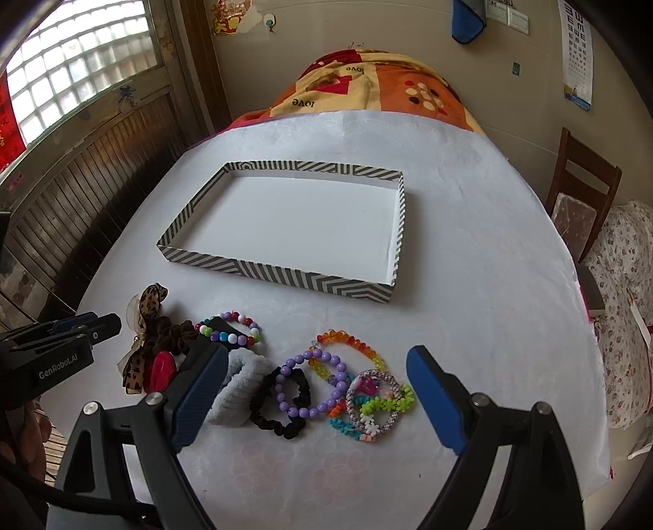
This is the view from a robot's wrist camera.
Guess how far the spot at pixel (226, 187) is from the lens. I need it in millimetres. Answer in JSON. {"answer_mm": 430}
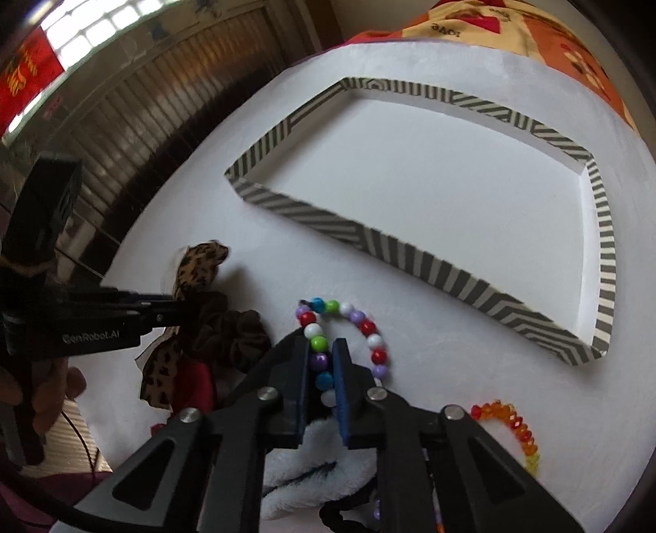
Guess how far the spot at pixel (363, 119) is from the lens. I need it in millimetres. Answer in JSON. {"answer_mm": 244}
